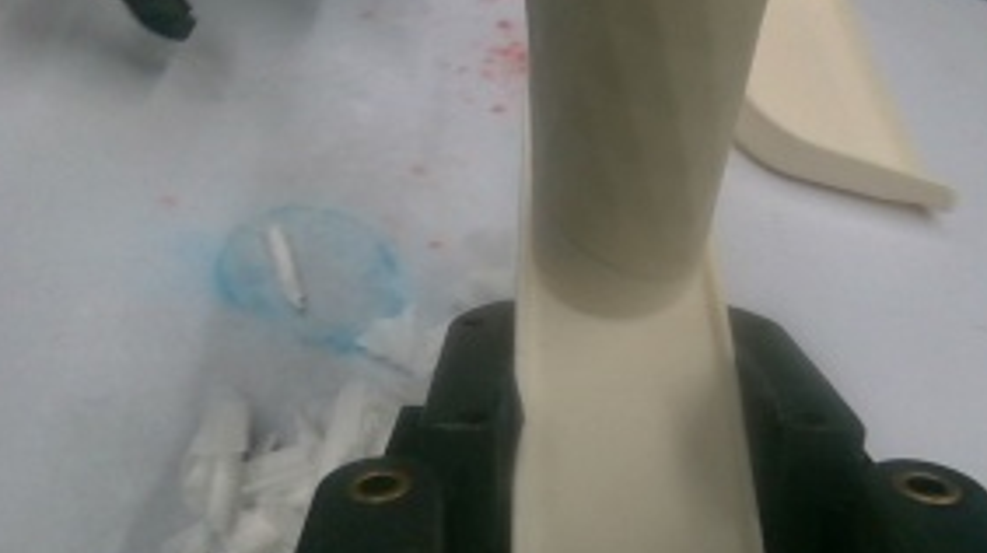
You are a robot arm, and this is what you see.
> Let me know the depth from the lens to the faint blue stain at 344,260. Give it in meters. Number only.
0.204
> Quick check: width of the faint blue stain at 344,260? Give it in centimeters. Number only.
4.7
